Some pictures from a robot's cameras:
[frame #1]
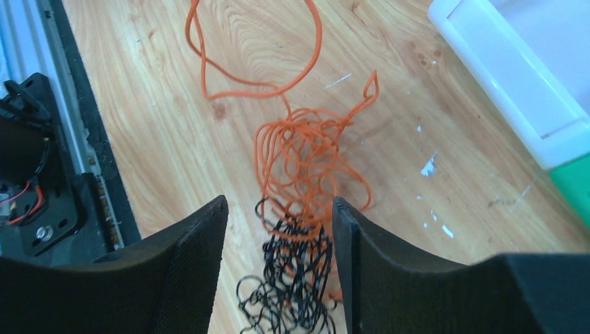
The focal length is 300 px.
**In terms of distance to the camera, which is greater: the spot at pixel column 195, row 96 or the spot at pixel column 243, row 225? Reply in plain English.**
I think the spot at pixel column 195, row 96.

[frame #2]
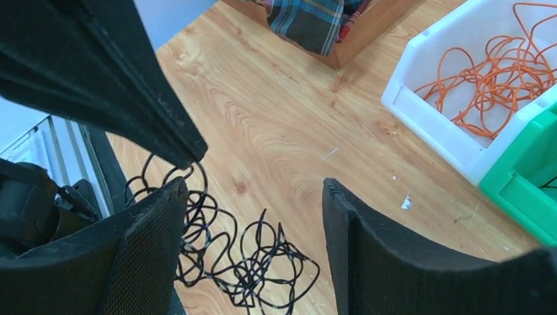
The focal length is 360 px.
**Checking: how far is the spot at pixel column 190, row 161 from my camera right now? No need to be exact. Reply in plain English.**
About 14 cm.

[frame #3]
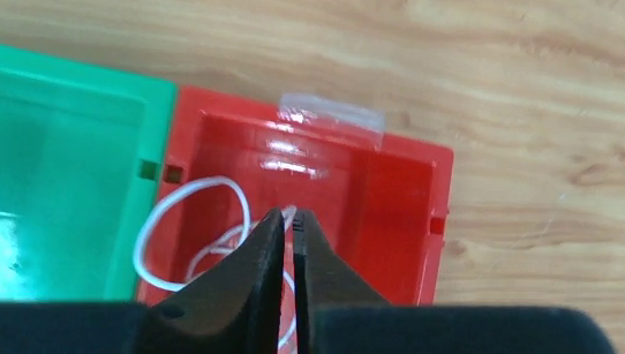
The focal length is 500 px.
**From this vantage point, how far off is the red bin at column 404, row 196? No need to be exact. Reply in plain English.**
I'd estimate 24 cm.

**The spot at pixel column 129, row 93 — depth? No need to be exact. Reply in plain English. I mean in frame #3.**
Depth: 18 cm.

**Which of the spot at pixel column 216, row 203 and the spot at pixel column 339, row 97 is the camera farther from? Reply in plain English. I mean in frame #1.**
Probably the spot at pixel column 339, row 97.

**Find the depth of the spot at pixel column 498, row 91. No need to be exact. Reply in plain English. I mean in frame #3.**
31 cm.

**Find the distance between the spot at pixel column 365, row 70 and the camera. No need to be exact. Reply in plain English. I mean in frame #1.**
I'd say 23 cm.

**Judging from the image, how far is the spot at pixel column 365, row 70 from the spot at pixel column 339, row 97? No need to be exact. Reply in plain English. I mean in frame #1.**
Close to 3 cm.

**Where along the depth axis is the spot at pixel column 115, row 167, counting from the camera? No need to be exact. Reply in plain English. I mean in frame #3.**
It's roughly 25 cm from the lens.

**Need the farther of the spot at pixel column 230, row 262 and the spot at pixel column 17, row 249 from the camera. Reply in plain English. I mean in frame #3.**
Farther: the spot at pixel column 17, row 249

